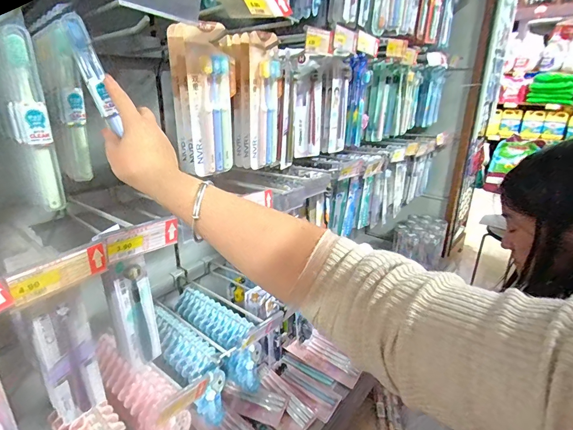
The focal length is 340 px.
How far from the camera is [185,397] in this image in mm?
561

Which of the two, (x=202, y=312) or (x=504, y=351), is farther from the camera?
(x=202, y=312)

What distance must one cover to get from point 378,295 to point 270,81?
474mm

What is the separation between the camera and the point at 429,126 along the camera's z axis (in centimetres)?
144.8

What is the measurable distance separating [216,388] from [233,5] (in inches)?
28.86

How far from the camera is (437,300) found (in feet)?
0.78

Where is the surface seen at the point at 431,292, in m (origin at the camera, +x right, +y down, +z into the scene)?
(0.103, 0.055, 0.244)

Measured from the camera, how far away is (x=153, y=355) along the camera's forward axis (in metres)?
0.56

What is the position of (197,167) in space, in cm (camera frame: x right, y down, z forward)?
(-15.4, -8.2, 57.4)

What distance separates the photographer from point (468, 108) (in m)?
1.49

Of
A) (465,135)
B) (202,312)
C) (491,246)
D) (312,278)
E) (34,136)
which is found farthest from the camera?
(491,246)

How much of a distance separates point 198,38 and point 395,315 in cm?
46.8

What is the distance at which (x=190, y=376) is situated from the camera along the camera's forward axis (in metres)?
0.68

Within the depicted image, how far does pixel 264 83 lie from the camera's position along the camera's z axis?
599mm

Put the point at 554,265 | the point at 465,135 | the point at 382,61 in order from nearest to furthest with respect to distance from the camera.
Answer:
1. the point at 554,265
2. the point at 382,61
3. the point at 465,135

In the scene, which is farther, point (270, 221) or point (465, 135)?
point (465, 135)

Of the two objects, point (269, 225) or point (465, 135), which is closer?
point (269, 225)

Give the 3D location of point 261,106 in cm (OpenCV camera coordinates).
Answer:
(-4.5, -19.7, 60.2)

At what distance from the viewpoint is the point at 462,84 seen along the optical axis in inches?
56.84

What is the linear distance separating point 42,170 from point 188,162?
236 mm

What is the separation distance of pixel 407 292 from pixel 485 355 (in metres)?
0.06

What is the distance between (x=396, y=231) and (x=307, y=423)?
0.96 metres

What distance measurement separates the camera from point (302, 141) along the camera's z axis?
31.60 inches
